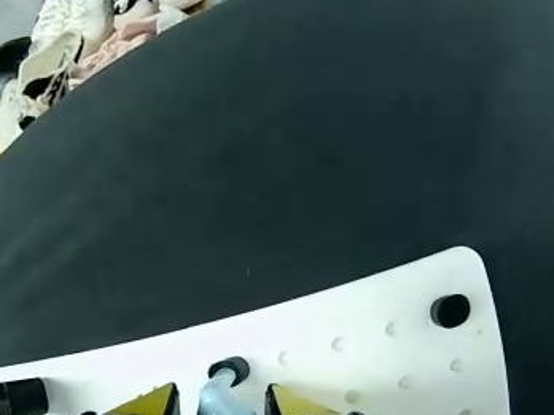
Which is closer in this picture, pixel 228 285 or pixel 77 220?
pixel 228 285

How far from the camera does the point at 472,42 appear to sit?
13.7 centimetres

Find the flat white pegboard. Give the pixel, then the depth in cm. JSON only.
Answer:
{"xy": [392, 341], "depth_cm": 10.5}

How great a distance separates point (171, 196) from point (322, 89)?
0.281 feet

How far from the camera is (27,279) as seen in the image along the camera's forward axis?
16.3 centimetres

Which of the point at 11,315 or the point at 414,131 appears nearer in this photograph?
the point at 414,131

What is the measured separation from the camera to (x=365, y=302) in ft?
0.363

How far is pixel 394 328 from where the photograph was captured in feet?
0.348

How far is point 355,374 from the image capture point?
0.342 feet

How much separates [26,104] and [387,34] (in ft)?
1.942

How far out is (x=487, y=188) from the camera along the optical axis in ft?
0.390

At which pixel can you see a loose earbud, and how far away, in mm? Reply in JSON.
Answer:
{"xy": [225, 411], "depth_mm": 80}

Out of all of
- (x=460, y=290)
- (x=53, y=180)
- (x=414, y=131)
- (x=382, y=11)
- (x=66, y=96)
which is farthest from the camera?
(x=66, y=96)

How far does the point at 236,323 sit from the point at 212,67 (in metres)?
0.129

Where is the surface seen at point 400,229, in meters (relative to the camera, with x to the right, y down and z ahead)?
(0.048, 0.007, 0.123)

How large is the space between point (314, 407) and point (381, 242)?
6.6 cm

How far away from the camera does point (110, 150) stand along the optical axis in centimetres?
16.9

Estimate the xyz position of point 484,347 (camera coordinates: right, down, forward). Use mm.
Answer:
(77, 45, 96)

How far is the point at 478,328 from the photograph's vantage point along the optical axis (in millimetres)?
99
